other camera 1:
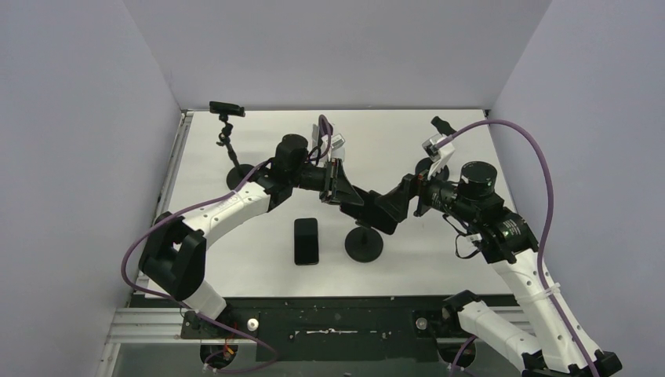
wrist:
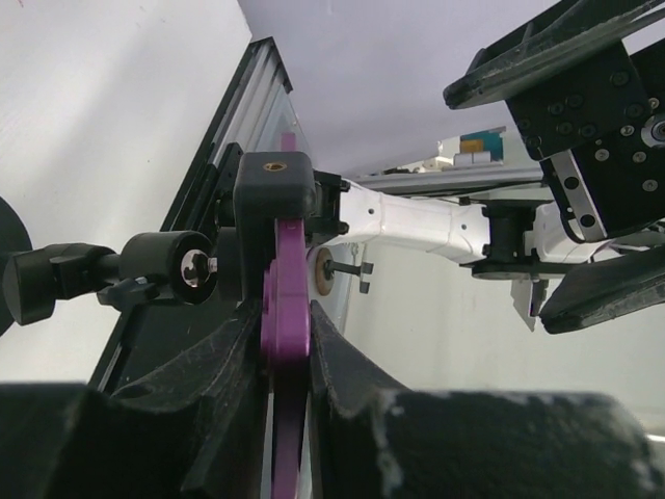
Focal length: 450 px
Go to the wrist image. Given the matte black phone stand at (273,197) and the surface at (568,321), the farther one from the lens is the surface at (568,321).
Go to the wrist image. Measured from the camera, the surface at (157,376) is 0.08 m away.
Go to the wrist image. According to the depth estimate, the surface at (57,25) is 0.33 m from the camera.
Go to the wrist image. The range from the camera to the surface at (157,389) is 0.07 m.
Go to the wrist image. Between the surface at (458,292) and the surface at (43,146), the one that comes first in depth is the surface at (43,146).
